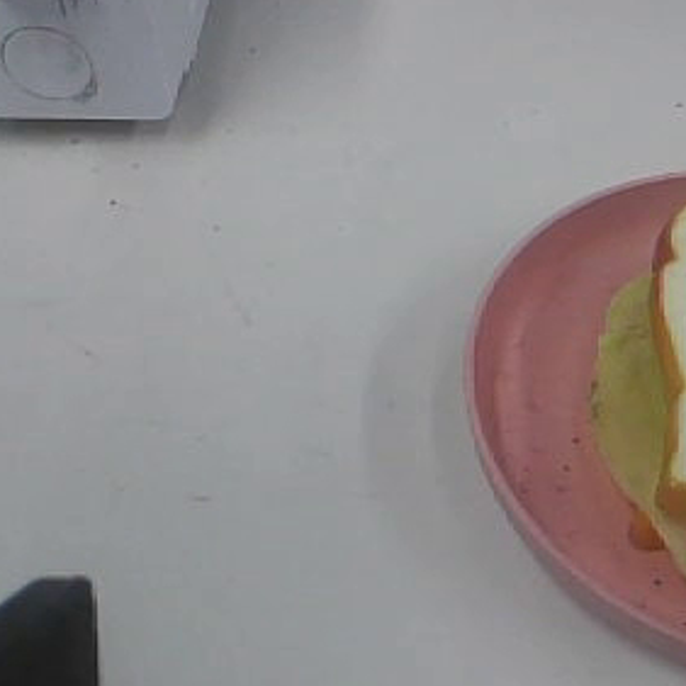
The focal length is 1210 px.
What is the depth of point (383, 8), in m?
0.604
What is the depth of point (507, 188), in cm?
51.8
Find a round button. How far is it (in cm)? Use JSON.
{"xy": [47, 64], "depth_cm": 49.7}
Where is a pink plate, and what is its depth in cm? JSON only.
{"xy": [543, 302], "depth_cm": 45.5}
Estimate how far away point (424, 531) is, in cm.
40.7
